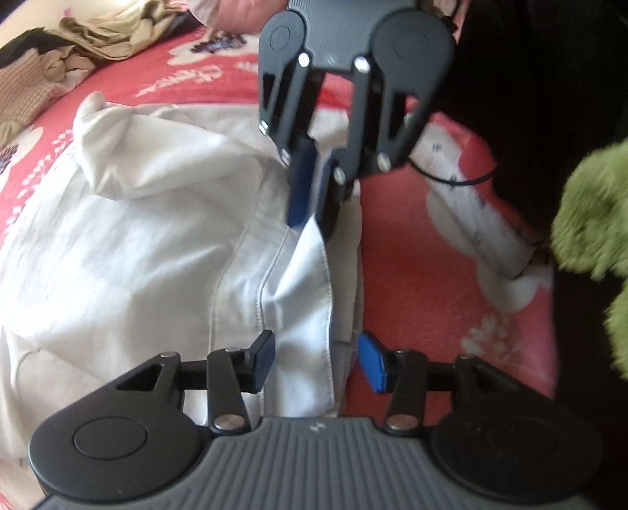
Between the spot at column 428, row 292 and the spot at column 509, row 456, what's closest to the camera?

the spot at column 509, row 456

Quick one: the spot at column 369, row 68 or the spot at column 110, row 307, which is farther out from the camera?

the spot at column 110, row 307

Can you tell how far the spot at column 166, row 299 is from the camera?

17.0 centimetres

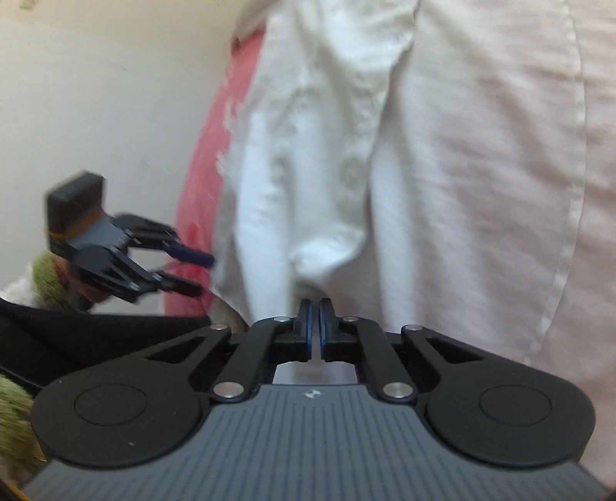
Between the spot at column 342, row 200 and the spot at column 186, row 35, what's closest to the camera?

the spot at column 342, row 200

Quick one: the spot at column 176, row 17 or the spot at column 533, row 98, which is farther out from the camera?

the spot at column 176, row 17

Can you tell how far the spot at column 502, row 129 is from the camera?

12.2 centimetres

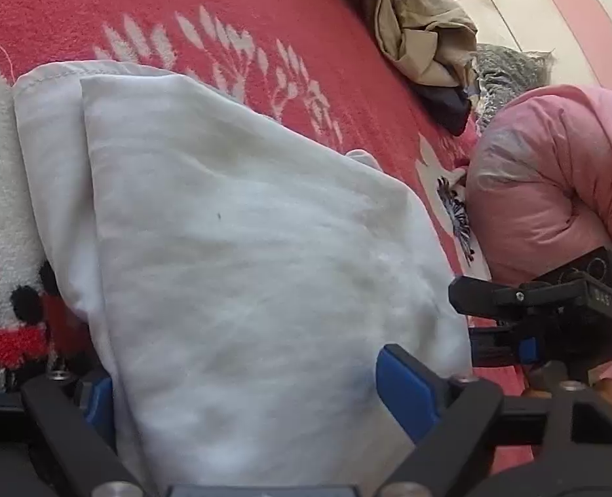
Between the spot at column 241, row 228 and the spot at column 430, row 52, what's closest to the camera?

the spot at column 241, row 228

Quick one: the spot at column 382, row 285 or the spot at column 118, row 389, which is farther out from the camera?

the spot at column 382, row 285

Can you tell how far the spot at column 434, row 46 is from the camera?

69.3 centimetres

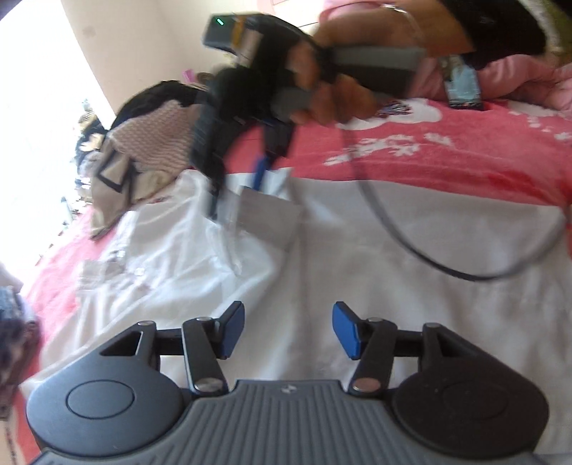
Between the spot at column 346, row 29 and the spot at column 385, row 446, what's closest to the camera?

the spot at column 385, row 446

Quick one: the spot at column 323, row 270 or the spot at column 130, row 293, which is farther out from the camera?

the spot at column 130, row 293

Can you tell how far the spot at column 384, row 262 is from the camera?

20.1 centimetres

